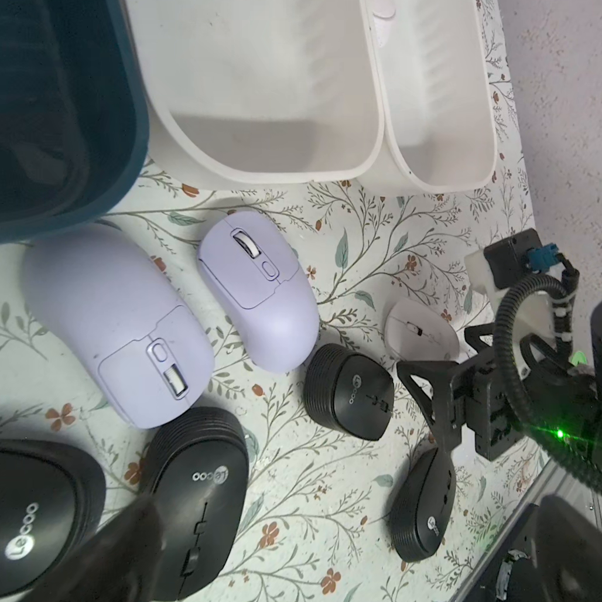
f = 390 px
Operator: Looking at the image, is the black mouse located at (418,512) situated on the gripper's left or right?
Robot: right
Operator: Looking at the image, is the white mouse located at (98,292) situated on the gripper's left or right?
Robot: left
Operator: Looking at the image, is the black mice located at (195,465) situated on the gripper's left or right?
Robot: left
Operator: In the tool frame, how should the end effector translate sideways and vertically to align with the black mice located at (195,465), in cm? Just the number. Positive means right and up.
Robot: -8.8, -9.0
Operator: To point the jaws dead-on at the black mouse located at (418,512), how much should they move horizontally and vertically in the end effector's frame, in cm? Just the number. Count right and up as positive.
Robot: 5.6, -22.3
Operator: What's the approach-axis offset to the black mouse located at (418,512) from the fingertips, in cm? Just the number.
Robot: 16.0
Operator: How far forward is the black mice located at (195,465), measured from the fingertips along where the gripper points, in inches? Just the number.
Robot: 3.6
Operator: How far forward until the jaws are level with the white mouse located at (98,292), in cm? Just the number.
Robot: 10.9
